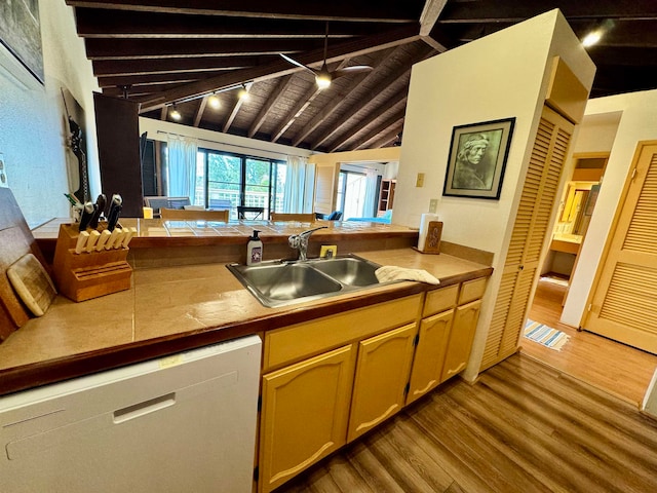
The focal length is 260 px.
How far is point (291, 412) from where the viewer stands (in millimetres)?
977

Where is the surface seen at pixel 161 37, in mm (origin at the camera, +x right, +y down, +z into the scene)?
(-1355, -1697, 2088)

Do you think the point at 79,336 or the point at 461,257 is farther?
the point at 461,257

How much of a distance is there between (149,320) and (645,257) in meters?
3.77

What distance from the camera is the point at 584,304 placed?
2.71 metres

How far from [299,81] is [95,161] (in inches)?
128

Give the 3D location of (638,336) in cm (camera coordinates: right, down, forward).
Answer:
(293, 85, 244)

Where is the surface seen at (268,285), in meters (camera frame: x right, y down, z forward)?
(-0.32, 0.20, 1.36)

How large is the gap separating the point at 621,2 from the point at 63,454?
3555mm

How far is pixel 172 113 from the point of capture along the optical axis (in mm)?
4266

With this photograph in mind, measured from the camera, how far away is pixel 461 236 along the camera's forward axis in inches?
71.5

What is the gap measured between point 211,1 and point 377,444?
10.0 feet

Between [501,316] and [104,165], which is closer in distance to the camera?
[501,316]

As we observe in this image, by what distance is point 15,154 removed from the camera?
974 millimetres

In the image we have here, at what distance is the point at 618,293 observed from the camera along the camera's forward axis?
254 centimetres

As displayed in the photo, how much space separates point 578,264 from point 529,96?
2.27 m

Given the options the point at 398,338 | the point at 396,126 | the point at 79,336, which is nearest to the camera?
the point at 79,336

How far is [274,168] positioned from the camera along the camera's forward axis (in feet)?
22.6

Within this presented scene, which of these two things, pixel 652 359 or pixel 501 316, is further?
pixel 652 359

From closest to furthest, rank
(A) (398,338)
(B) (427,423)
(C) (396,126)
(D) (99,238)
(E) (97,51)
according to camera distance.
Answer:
(D) (99,238), (A) (398,338), (B) (427,423), (E) (97,51), (C) (396,126)

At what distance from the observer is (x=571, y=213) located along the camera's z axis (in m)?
4.27

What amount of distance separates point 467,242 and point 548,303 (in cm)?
266

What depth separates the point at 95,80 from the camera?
2.78m
